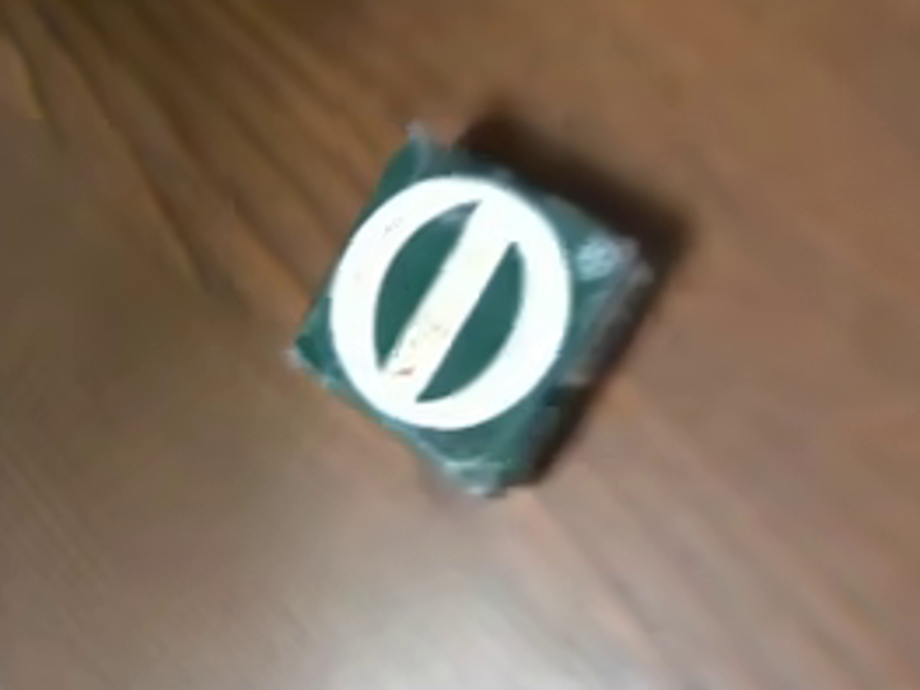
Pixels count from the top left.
Looking at the picture, what's the actual width of the packet?
Answer: About 6.6 centimeters.
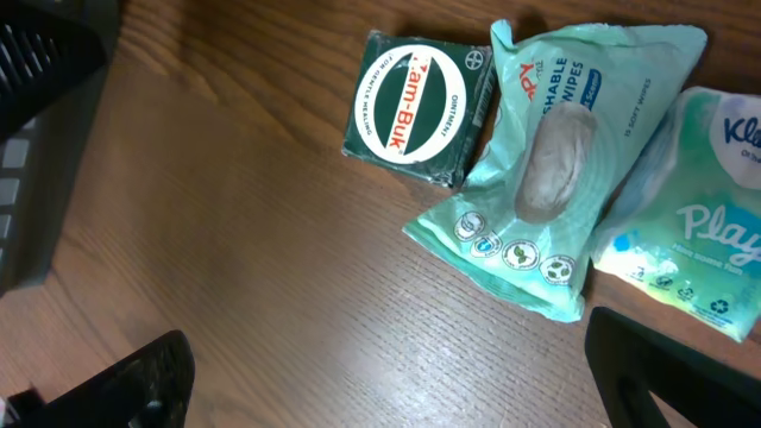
Looking at the picture, what's the actual width of the dark green ointment box?
Answer: About 6.5 centimeters.
